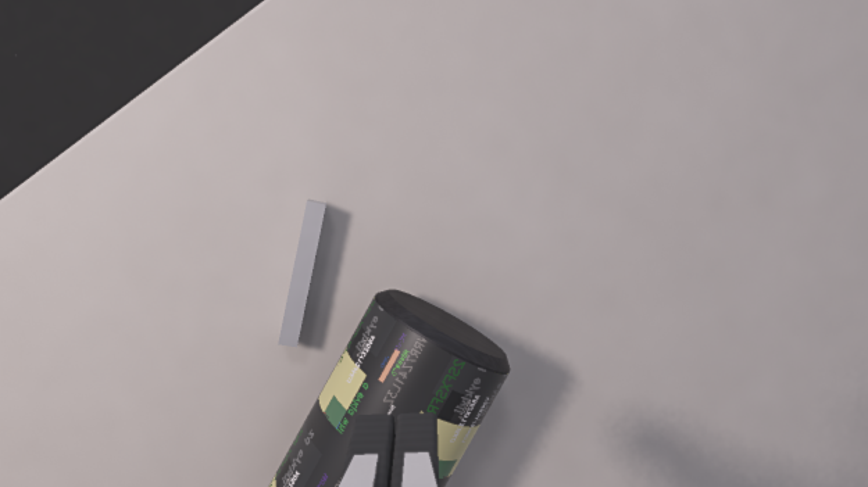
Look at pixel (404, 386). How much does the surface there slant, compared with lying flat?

approximately 22 degrees

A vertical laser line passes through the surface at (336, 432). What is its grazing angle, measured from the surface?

approximately 42 degrees

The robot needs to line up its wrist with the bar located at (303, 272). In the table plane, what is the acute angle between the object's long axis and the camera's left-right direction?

approximately 77 degrees

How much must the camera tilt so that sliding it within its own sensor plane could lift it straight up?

approximately 78 degrees

